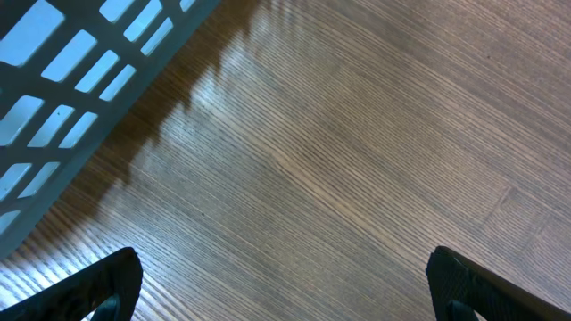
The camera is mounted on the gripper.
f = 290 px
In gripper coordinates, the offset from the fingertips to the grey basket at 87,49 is 4 inches to the left, 2 inches up and 3 inches forward.
